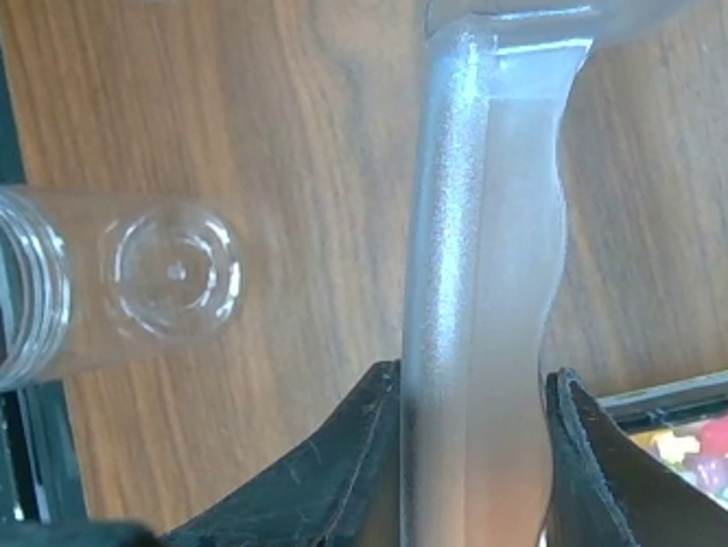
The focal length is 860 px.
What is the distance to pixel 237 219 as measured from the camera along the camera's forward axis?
36.7 centimetres

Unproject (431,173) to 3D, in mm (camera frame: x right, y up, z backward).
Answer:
(10, 14, -120)

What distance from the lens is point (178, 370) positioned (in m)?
0.381

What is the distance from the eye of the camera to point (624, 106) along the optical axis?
0.306 meters

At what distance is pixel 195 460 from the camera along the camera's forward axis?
0.380 m

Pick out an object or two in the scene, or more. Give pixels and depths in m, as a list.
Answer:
- handle (473, 399): 0.121 m

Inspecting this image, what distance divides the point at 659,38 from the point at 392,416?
23.4cm

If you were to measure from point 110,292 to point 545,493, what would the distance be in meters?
0.212

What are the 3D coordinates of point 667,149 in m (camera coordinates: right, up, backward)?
(0.110, 0.045, -0.301)

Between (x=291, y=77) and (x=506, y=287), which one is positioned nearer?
(x=506, y=287)

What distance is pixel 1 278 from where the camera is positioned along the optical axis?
26.9 cm

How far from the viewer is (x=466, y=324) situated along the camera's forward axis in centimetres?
12.0

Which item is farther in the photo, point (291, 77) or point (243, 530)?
point (291, 77)

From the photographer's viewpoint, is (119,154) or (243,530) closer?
(243,530)

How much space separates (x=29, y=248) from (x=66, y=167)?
0.463 feet

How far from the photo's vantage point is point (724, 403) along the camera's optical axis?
275 millimetres

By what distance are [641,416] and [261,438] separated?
16.0 cm

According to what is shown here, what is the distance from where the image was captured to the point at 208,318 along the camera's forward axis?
1.206 ft
